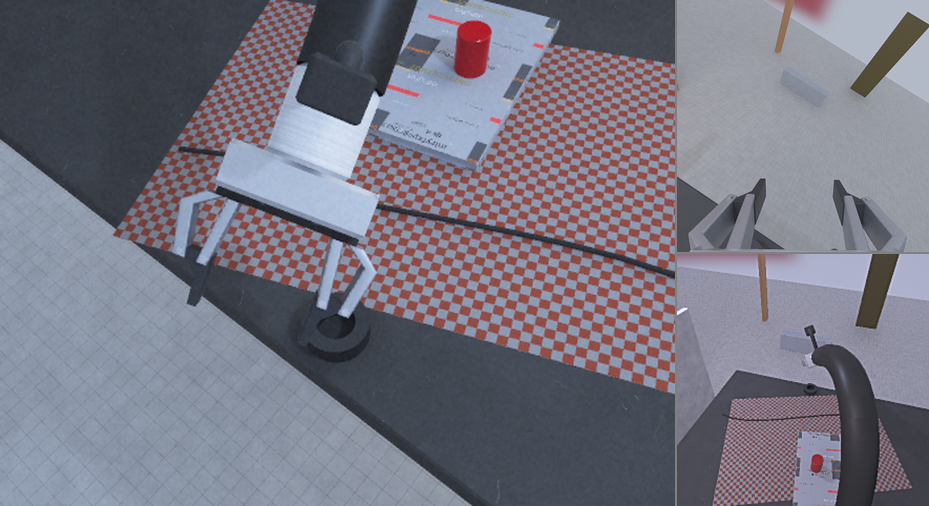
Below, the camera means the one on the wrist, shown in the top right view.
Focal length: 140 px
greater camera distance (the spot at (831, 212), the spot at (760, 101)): the spot at (760, 101)
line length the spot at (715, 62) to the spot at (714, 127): 3.2 ft
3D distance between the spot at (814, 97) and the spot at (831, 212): 4.2 ft
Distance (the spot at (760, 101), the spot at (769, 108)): 0.4 ft
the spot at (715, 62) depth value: 5.7 ft
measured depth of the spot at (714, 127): 4.1 ft
